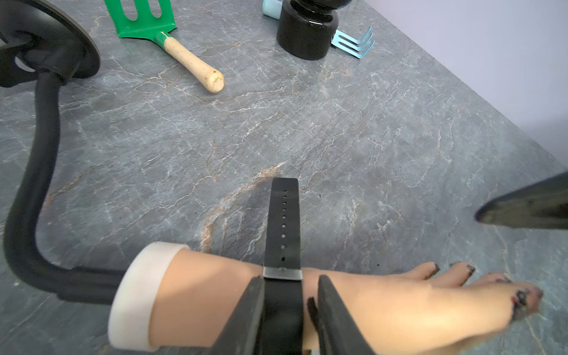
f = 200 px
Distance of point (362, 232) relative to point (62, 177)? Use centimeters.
about 25.1 centimeters

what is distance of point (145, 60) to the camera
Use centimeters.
about 23.2 centimeters

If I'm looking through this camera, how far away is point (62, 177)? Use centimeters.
about 15.0 centimeters

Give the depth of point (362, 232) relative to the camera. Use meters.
about 0.192 meters

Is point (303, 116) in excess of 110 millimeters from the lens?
yes

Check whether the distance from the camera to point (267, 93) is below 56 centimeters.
yes

